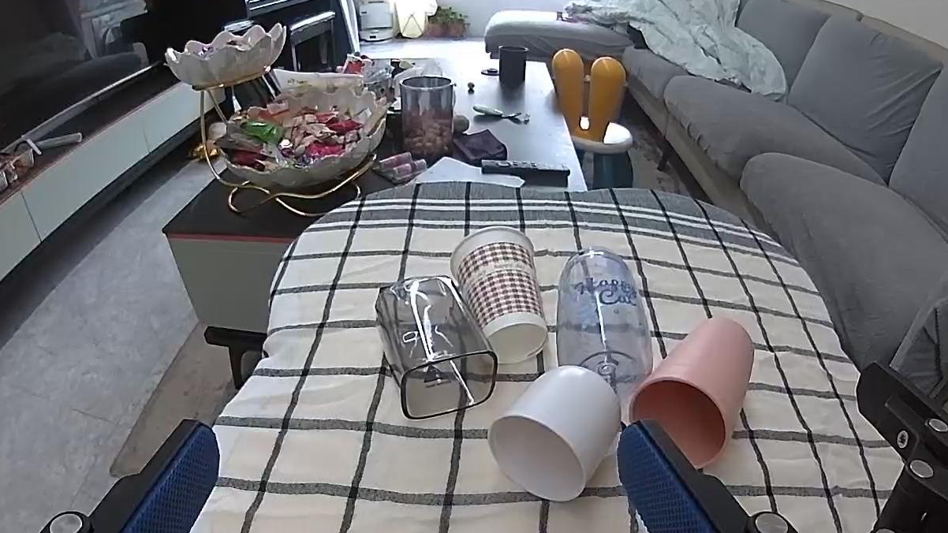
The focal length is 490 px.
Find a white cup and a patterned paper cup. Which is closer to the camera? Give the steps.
White cup: pixel (552, 439), depth: about 25.0 cm
Patterned paper cup: pixel (491, 265), depth: about 37.8 cm
Depths: 25.0 < 37.8
Closer: white cup
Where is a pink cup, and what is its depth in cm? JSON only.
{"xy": [684, 407], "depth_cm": 29.3}
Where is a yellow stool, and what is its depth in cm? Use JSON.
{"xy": [591, 108], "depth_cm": 132.9}
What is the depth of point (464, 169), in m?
0.845
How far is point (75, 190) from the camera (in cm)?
134.2
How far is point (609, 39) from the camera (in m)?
2.115
